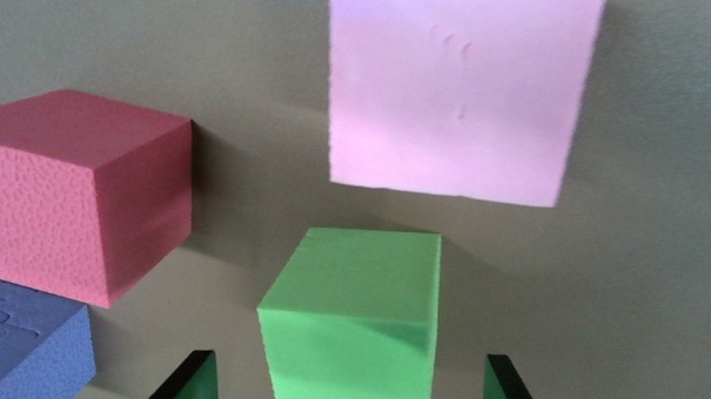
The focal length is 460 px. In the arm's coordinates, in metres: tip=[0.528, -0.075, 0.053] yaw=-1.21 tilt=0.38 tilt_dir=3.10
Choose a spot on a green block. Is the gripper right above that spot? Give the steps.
Green block: pixel (353, 346)
Spot straight below the gripper: (351, 376)
Offset right in the image ≈ 0.001 m
Offset up in the image ≈ 0.015 m
Image right, in the arm's axes = (cos(yaw), sin(yaw)) = (cos(-1.21), sin(-1.21)) = (0.353, -0.936)
Image up, in the arm's axes = (-sin(yaw), cos(yaw)) = (0.936, 0.353)
Move = offset right * image right + offset up * image up = 0.001 * (0.353, -0.936) + 0.015 * (0.936, 0.353) = (0.014, 0.004) m
Goal = tip + move = (0.528, -0.075) + (0.014, 0.004) = (0.542, -0.071) m
Length of the move = sqrt(0.014^2 + 0.004^2) = 0.015 m
Lined up (within 0.02 m)? 0.015 < 0.02, so yes
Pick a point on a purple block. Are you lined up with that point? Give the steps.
Purple block: pixel (35, 353)
Spot straight below the gripper: (351, 376)
Offset right in the image ≈ -0.172 m
Offset up in the image ≈ -0.038 m (measured parallel to the ground, though from here the point appears above the landing spot)
Image right, in the arm's axes = (cos(yaw), sin(yaw)) = (cos(-1.21), sin(-1.21)) = (0.353, -0.936)
Image up, in the arm's axes = (-sin(yaw), cos(yaw)) = (0.936, 0.353)
Move = offset right * image right + offset up * image up = -0.172 * (0.353, -0.936) + (-0.038) * (0.936, 0.353) = (-0.096, 0.148) m
Goal = tip + move = (0.528, -0.075) + (-0.096, 0.148) = (0.432, 0.073) m
Length of the move = sqrt((-0.096)^2 + 0.148^2) = 0.176 m
Lined up (within 0.02 m)? 0.176 >= 0.02, so no
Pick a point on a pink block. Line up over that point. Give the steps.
Pink block: pixel (463, 82)
Spot straight below the gripper: (351, 376)
Offset right in the image ≈ 0.033 m
Offset up in the image ≈ 0.105 m
Image right, in the arm's axes = (cos(yaw), sin(yaw)) = (cos(-1.21), sin(-1.21)) = (0.353, -0.936)
Image up, in the arm's axes = (-sin(yaw), cos(yaw)) = (0.936, 0.353)
Move = offset right * image right + offset up * image up = 0.033 * (0.353, -0.936) + 0.105 * (0.936, 0.353) = (0.110, 0.006) m
Goal = tip + move = (0.528, -0.075) + (0.110, 0.006) = (0.638, -0.069) m
Length of the move = sqrt(0.110^2 + 0.006^2) = 0.110 m
Lined up to begin with (within 0.02 m)? 0.110 >= 0.02, so no
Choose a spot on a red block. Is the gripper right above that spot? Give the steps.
Red block: pixel (88, 195)
Spot straight below the gripper: (351, 376)
Offset right in the image ≈ -0.086 m
Offset up in the image ≈ 0.068 m
Image right, in the arm's axes = (cos(yaw), sin(yaw)) = (cos(-1.21), sin(-1.21)) = (0.353, -0.936)
Image up, in the arm's axes = (-sin(yaw), cos(yaw)) = (0.936, 0.353)
Move = offset right * image right + offset up * image up = -0.086 * (0.353, -0.936) + 0.068 * (0.936, 0.353) = (0.033, 0.104) m
Goal = tip + move = (0.528, -0.075) + (0.033, 0.104) = (0.561, 0.029) m
Length of the move = sqrt(0.033^2 + 0.104^2) = 0.109 m
Lined up (within 0.02 m)? 0.109 >= 0.02, so no
